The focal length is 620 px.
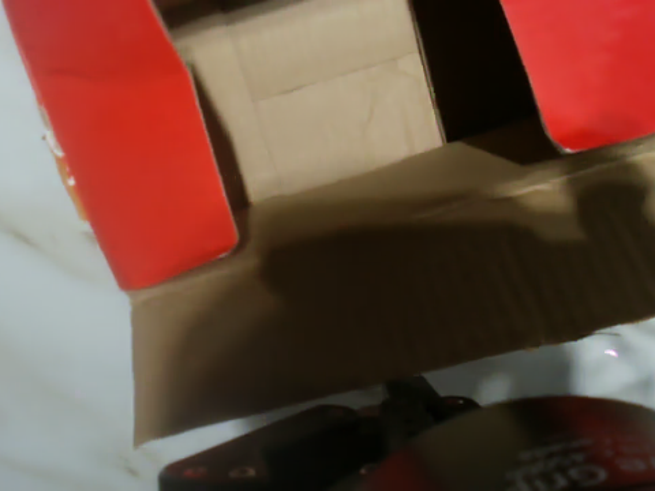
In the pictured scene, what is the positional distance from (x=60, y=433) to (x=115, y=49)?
29.5 cm

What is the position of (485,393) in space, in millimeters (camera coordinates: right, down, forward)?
(103, 97, 411)

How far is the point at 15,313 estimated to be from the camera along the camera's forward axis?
381 millimetres

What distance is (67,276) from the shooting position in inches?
14.86

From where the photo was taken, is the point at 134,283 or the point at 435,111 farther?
the point at 435,111

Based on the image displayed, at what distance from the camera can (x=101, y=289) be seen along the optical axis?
0.381 m

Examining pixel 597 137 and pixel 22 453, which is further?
pixel 22 453

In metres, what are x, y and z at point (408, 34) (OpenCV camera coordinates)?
(0.045, -0.118, 0.351)

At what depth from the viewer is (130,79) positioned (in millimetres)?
206

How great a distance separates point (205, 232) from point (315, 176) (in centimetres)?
15.1

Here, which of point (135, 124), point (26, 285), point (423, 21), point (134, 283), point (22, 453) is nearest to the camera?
point (135, 124)

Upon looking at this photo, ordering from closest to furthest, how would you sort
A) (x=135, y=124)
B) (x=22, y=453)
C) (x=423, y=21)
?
(x=135, y=124)
(x=423, y=21)
(x=22, y=453)

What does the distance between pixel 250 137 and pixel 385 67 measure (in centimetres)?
8.7

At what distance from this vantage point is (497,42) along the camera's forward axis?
0.355 metres

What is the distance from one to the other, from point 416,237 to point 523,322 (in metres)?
0.056

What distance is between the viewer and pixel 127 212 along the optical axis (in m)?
0.224

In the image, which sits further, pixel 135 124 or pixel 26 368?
pixel 26 368

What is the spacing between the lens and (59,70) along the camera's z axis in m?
0.207

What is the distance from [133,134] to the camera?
8.38 inches

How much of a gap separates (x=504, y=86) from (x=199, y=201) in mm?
218

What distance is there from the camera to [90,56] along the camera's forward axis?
0.204 m

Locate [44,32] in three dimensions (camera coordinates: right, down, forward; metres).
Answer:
(-0.094, -0.071, 0.202)

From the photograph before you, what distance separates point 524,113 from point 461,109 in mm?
37
